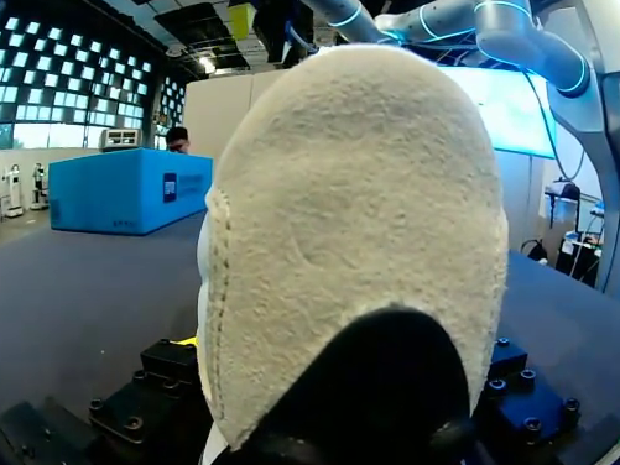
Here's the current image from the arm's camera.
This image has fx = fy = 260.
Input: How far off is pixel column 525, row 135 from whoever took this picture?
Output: 1262 millimeters.
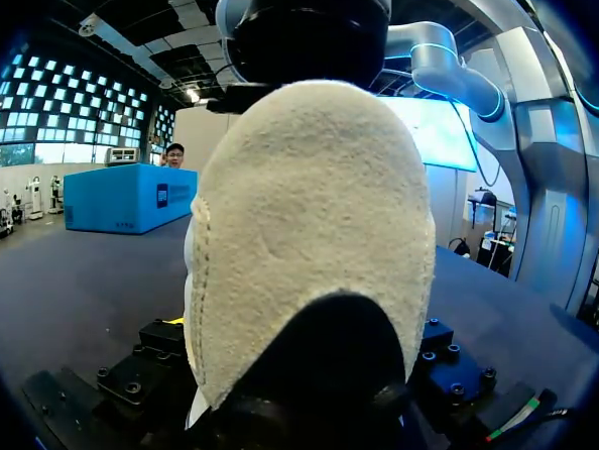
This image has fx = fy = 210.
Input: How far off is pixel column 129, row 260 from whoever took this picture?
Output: 217 millimeters.
